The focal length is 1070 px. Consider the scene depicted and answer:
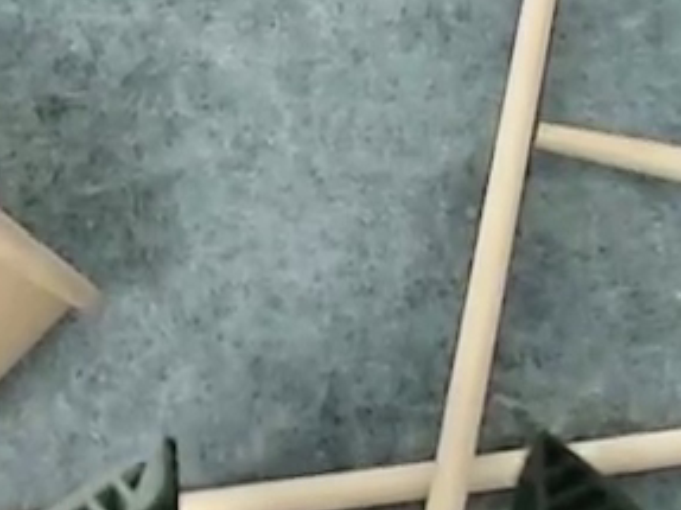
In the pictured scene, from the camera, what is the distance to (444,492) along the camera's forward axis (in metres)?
0.17

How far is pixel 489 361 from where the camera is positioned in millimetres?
177

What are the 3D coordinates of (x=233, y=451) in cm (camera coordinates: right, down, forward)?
(-1.8, 3.3, 17.5)

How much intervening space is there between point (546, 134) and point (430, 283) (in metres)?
0.03

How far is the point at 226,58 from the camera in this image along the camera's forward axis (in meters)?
0.20

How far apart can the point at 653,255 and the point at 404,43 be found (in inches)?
2.28

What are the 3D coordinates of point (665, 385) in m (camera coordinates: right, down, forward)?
(0.054, 0.022, 0.179)

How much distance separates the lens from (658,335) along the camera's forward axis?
182 mm

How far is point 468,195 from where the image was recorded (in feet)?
0.62

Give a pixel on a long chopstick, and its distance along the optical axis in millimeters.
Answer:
(497, 252), 180 millimeters

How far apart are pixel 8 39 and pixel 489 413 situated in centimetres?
10.9

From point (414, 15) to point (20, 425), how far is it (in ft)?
0.33

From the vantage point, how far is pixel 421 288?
18.4cm

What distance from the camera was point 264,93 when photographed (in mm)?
194

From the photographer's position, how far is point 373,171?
0.622 feet
